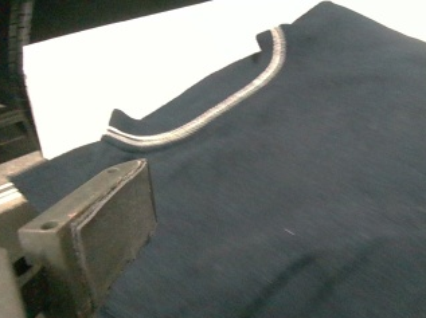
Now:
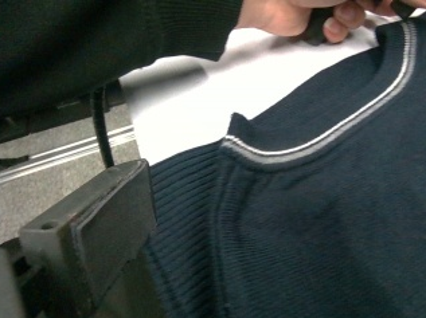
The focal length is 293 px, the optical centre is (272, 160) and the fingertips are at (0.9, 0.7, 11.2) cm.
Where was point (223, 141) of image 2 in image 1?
[105, 131]
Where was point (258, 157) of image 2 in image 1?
[135, 142]
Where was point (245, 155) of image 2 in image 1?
[123, 141]
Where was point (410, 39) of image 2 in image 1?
[279, 41]
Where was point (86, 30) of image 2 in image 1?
out of view
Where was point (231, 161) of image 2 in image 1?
[110, 146]
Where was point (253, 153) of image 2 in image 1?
[130, 139]
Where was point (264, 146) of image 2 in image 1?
[140, 132]
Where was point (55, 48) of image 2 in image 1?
out of view
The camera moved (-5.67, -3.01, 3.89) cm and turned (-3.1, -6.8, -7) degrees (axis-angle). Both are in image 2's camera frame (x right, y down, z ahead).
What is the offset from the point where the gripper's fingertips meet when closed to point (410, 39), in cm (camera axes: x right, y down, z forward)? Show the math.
In image 1: (279, 41)
Lens distortion: small
With the camera's turn undone = (279, 41) rotated by (3.1, 6.8, 7) degrees = (331, 24)
Shift in x = 331 - 410 = -79 px
Pixels from centre = 331 - 272 = 59 px
Depth = (focal length * move right - pixels from centre * move ahead) / shift = (293 * (-5.67) - 59 * 3.89) / (-79) = (-1661.31 - 229.51) / (-79) = -1890.82 / (-79) = 23.9 cm
Right of the camera ≈ 11.4 cm
Down from the camera ≈ -10.0 cm
Offset = (right, down, depth) - fingertips = (11.4, -10.0, 23.9) - (0.9, 0.7, 11.2) = (10.5, -10.7, 12.7) cm
Between the fingers? no
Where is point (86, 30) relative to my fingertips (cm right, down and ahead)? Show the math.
In image 1: out of view, so can't triangulate
Depth by eye ≈ 14.9 cm
Right of the camera = (x - centre x) * depth / focal length = (86 - 272) * 14.9 / 293 = -9.5 cm
Down from the camera = (y - centre y) * depth / focal length = (30 - 160) * 14.9 / 293 = -6.6 cm
Offset = (right, down, depth) - fingertips = (-9.5, -6.6, 14.9) - (0.9, 0.7, 11.2) = (-10.4, -7.3, 3.7) cm
Between the fingers? no
